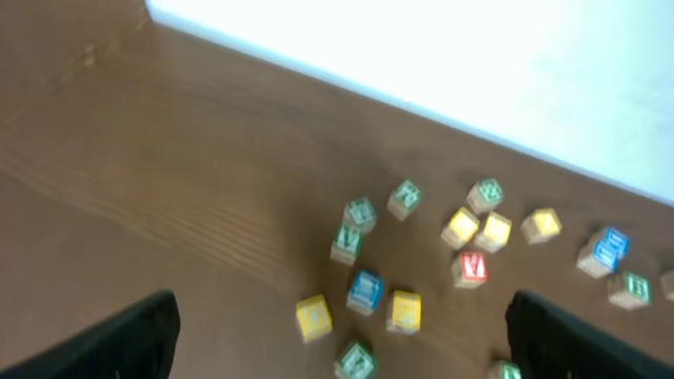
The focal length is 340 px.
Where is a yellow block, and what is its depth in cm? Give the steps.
Pixel: (464, 222)
Edges: (453, 215), (474, 233)
Span in pixels = sqrt((474 - 453)^2 + (233 - 215)^2) = 28 px
Physical span ≈ 3.3 cm
Distance from the camera = focal length * physical span / span in pixels = 340 * 3.3 / 28 = 40.1 cm
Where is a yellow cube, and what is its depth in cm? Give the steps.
Pixel: (403, 322)
Edges: (402, 331), (407, 292)
Span in pixels = sqrt((407 - 402)^2 + (331 - 292)^2) = 39 px
Physical span ≈ 4.1 cm
Distance from the camera = focal length * physical span / span in pixels = 340 * 4.1 / 39 = 35.7 cm
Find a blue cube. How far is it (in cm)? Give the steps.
Pixel: (363, 299)
Edges: (352, 287), (380, 298)
Span in pixels = sqrt((380 - 352)^2 + (298 - 287)^2) = 30 px
Physical span ≈ 3.3 cm
Distance from the camera = focal length * physical span / span in pixels = 340 * 3.3 / 30 = 37.4 cm
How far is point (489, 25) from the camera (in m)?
0.43
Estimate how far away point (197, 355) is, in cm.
34.4
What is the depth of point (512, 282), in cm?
43.2
